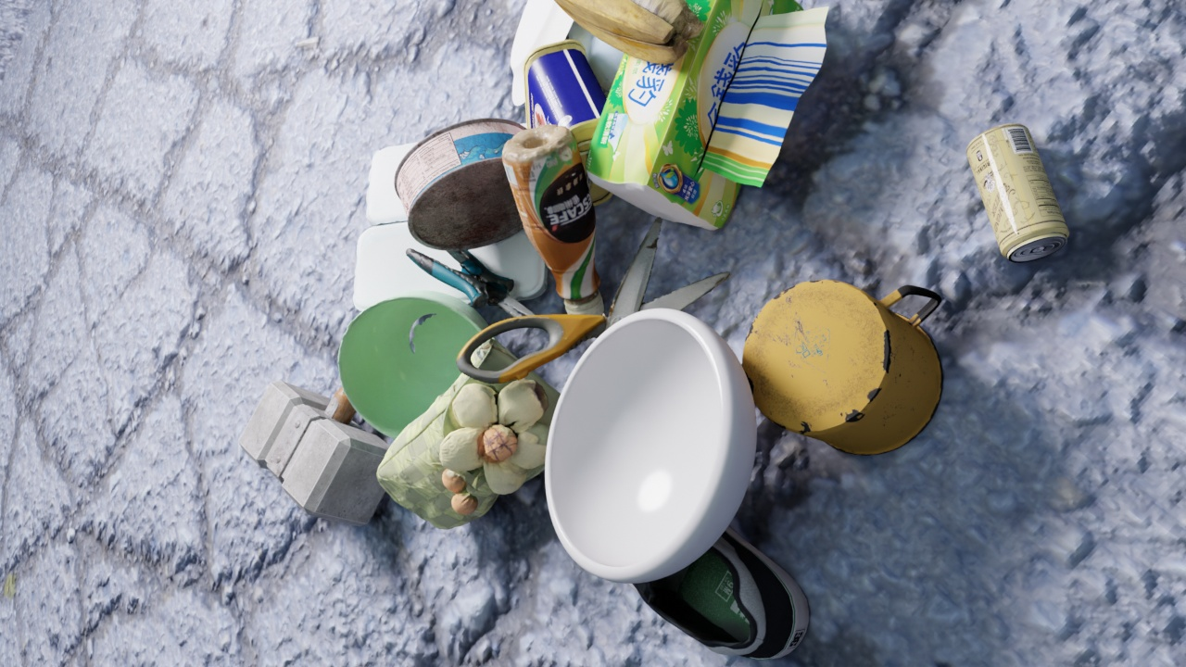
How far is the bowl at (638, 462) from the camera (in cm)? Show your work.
Opposite edges: (650, 308), (650, 582)
True size across the line of sight ≈ 18.0 cm
Apparent size = 582 − 308 = 274 px
Focal length ≈ 850 px
Depth = focal length × true size / apparent size = 850 × 18.0 / 274 = 55.8 cm
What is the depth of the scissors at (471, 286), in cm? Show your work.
Opposite edges: (412, 249), (517, 316)
True size across the line of sight ≈ 11.3 cm
Apparent size = √((517 − 412)² + (316 − 249)²) = 125 px
Depth = focal length × true size / apparent size = 850 × 11.3 / 125 = 76.8 cm
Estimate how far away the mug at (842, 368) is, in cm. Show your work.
Opposite edges: (742, 366), (942, 366)
True size across the line of sight ≈ 12.7 cm
Apparent size = 942 − 742 = 200 px
Depth = focal length × true size / apparent size = 850 × 12.7 / 200 = 54.0 cm
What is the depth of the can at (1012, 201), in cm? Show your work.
Opposite edges: (991, 128), (1041, 257)
True size across the line of sight ≈ 8.6 cm
Apparent size = √((1041 − 991)² + (257 − 128)²) = 138 px
Depth = focal length × true size / apparent size = 850 × 8.6 / 138 = 53.0 cm
